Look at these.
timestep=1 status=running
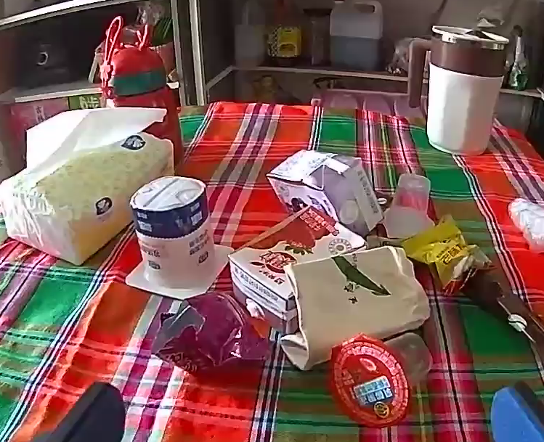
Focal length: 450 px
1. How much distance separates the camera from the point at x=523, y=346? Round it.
Somewhere near 9 inches.
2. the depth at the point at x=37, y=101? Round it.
About 49 inches from the camera.
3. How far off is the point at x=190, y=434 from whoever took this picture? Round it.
That's 8 inches.
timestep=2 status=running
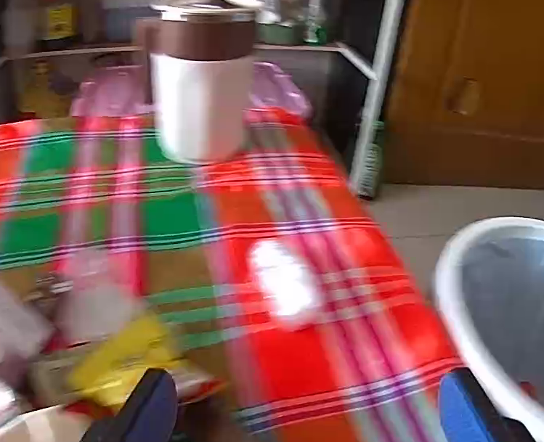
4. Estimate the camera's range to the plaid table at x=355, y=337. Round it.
It's about 10 inches away.
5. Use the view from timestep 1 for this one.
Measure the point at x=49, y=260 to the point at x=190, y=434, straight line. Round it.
Approximately 8 inches.
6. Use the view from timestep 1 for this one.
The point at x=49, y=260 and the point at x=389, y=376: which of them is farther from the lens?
the point at x=49, y=260
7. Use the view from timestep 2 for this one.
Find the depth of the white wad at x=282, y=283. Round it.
Roughly 9 inches.
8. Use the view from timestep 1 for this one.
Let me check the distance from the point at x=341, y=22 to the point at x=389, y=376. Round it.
49 inches or so.
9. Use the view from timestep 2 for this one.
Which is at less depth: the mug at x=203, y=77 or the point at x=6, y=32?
The mug at x=203, y=77, it seems.
